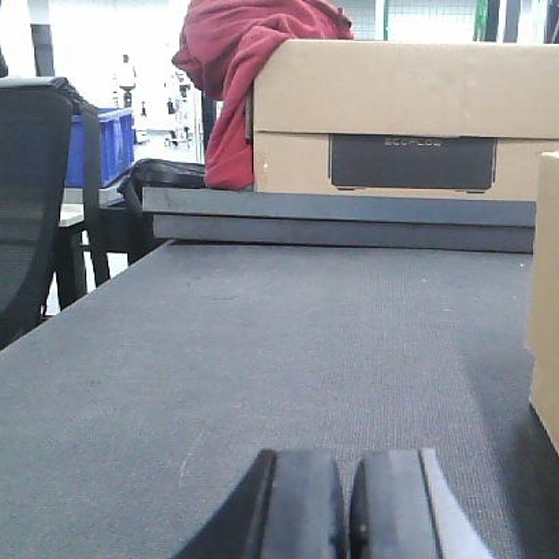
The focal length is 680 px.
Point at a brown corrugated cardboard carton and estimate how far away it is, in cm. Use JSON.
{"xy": [355, 117], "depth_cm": 96.1}
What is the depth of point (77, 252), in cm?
130.9
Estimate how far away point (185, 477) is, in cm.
40.9
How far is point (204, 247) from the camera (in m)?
0.975
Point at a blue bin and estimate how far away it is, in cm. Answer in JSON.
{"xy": [118, 130], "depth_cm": 158.0}
